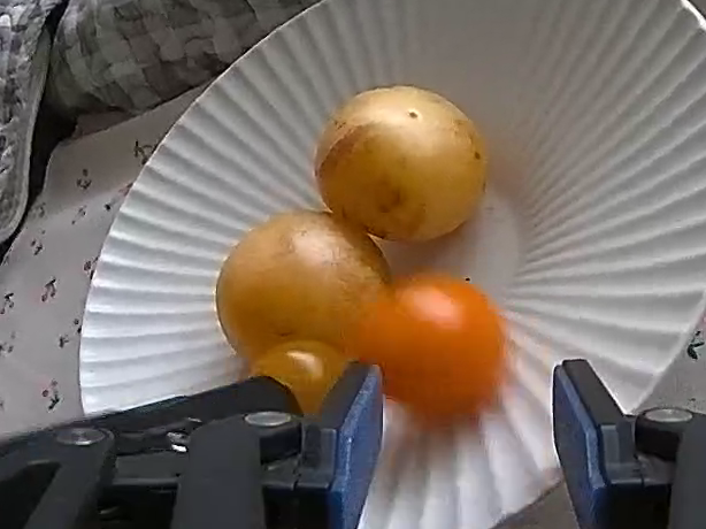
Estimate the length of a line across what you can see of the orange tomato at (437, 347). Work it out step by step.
True size ≈ 3.6 cm
Edges: (386, 291), (488, 402)
Apparent size = √((488 - 386)² + (402 - 291)²) = 151 px
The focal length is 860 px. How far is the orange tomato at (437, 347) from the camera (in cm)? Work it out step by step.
Distance from the camera = focal length · true size / apparent size = 860 · 3.6 / 151 = 20.5 cm
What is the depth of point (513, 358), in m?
0.208
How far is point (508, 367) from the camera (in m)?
0.205
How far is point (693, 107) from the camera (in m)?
0.208
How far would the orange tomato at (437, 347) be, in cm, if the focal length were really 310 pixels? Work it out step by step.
Distance from the camera = focal length · true size / apparent size = 310 · 3.6 / 151 = 7.4 cm
